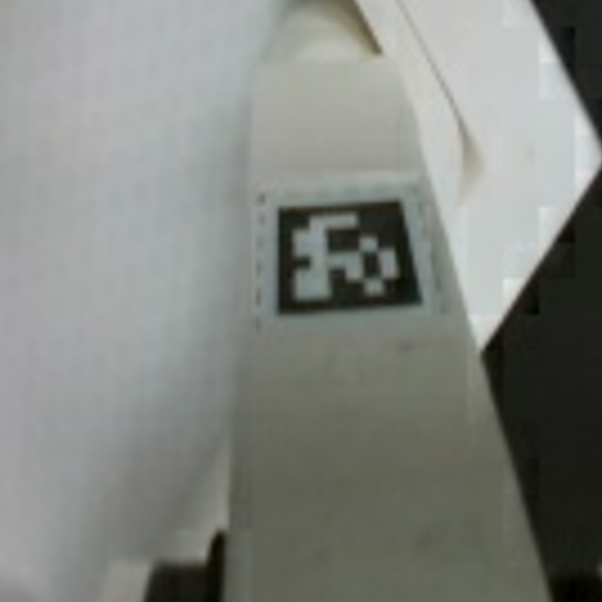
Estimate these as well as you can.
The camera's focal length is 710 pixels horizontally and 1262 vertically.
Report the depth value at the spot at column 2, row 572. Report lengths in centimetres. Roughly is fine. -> That's 21 cm.
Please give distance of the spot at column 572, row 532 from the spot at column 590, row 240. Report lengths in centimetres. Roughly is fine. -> Around 6 cm.
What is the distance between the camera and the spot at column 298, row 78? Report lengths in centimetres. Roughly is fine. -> The camera is 13 cm from the spot at column 298, row 78.
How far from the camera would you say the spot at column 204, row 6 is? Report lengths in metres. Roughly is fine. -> The depth is 0.18 m.
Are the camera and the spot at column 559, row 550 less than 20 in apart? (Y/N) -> Y
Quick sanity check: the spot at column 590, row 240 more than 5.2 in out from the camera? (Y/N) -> Y
